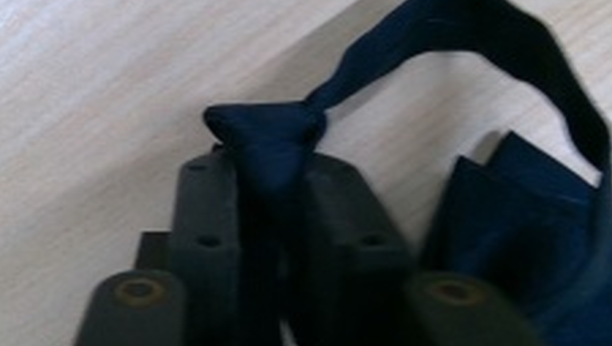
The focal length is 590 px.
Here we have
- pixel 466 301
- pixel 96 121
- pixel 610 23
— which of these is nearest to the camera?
pixel 466 301

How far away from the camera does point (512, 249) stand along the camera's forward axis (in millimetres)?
101

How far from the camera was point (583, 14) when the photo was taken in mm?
125

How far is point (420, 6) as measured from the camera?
0.099 m

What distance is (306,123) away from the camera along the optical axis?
96mm

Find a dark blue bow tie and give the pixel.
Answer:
(531, 246)

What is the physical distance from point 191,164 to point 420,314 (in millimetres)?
50

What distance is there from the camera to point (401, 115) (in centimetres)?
11.8

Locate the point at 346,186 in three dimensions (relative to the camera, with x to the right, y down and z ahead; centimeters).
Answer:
(0.6, 0.2, 9.1)

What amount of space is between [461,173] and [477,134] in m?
0.012

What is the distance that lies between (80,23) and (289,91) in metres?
0.041

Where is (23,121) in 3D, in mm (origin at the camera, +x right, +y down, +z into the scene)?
(-52, -10, 104)

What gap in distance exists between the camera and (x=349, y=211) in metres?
0.086

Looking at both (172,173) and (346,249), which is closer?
(346,249)

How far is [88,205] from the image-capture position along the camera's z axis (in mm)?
106

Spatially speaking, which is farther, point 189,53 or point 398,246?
point 189,53

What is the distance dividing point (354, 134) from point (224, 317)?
5.0 centimetres

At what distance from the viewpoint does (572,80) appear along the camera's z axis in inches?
3.87
